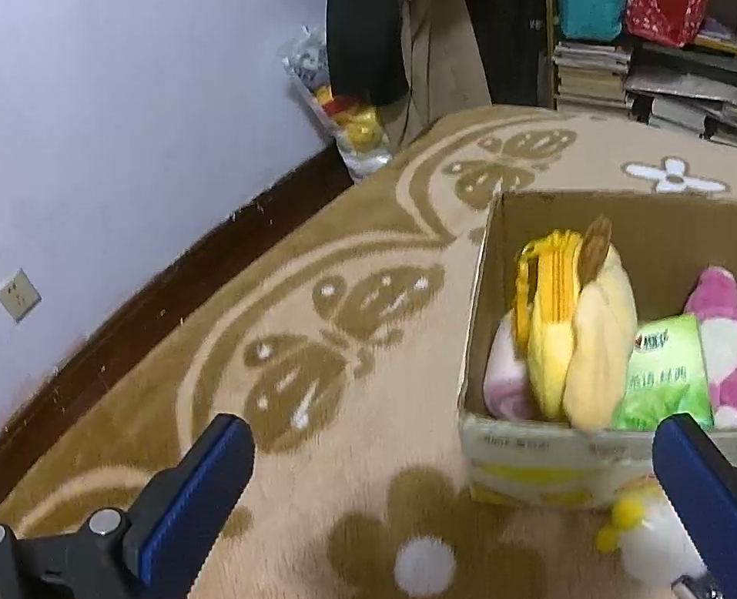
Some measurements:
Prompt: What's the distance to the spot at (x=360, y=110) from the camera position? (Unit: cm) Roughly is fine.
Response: 115cm

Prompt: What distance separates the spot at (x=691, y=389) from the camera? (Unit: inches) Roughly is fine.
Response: 7in

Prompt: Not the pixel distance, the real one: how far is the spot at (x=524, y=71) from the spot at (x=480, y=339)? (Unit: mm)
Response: 1129mm

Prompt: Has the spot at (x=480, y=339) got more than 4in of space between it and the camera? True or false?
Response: true

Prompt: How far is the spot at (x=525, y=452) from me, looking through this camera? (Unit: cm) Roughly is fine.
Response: 17cm

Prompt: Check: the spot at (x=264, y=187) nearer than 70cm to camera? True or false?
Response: false

